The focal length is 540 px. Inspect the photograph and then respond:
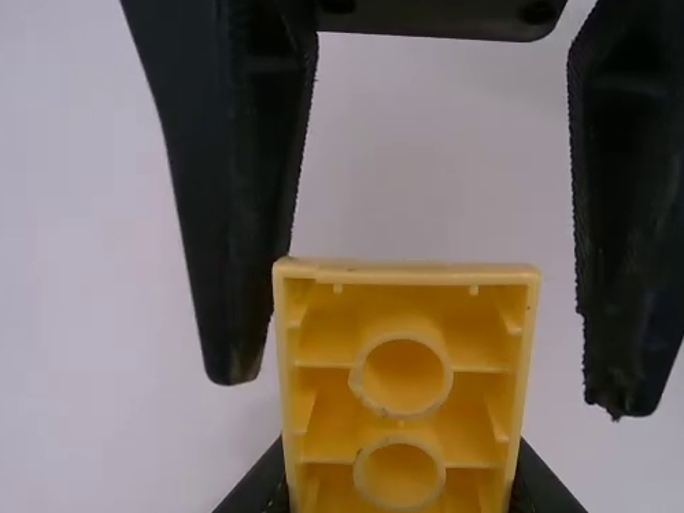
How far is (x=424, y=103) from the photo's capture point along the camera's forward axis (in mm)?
359

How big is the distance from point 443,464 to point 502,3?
0.282 ft

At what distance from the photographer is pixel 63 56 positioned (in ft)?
1.248

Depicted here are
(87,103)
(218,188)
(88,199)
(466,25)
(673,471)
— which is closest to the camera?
(218,188)

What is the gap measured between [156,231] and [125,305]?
0.156 feet

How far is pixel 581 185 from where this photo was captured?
3.58 inches

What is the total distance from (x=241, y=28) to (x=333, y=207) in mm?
267

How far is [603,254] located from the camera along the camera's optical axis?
0.081 m

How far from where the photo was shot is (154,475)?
0.911ft

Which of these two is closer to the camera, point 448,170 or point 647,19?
point 647,19

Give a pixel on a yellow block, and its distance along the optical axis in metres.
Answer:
(402,495), 0.074 metres

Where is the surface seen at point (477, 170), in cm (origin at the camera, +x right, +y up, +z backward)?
(8.7, 5.5, -33.9)

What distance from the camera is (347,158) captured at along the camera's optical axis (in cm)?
34.5

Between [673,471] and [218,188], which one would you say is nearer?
[218,188]

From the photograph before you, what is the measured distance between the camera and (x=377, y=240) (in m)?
0.323

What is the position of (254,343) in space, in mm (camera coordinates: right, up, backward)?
(-13, -13, -79)

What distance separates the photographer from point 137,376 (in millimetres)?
297

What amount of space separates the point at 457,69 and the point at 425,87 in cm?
2.8
